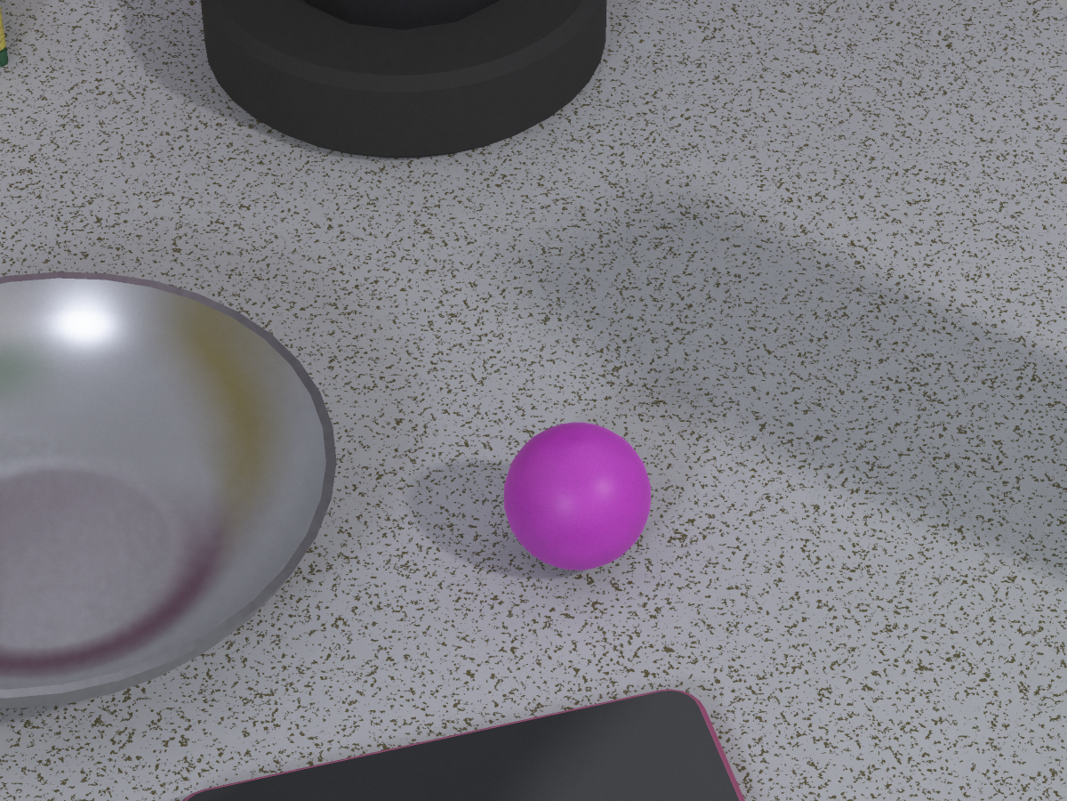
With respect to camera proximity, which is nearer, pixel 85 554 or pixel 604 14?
pixel 85 554

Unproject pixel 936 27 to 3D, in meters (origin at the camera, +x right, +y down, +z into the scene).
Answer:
(0.145, -0.134, 1.065)

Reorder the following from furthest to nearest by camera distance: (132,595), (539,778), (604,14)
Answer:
(604,14) > (132,595) > (539,778)

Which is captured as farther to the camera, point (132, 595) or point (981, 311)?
point (981, 311)

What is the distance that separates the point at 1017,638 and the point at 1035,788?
0.055 metres

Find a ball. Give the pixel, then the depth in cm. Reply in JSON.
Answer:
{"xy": [577, 496], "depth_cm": 84.0}

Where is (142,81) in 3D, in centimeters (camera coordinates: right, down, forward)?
(-13.7, -11.2, 104.1)

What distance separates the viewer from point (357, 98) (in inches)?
38.95

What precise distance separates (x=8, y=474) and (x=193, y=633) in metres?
0.095

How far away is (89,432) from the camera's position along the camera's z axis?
0.903m

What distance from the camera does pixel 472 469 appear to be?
2.954 ft

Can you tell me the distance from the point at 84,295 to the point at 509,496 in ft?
0.498

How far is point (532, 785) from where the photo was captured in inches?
31.51

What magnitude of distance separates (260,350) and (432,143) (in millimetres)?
145

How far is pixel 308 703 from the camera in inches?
32.77

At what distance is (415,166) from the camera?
3.302 feet

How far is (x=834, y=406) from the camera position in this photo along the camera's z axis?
3.022 ft

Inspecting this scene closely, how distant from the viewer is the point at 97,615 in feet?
2.792
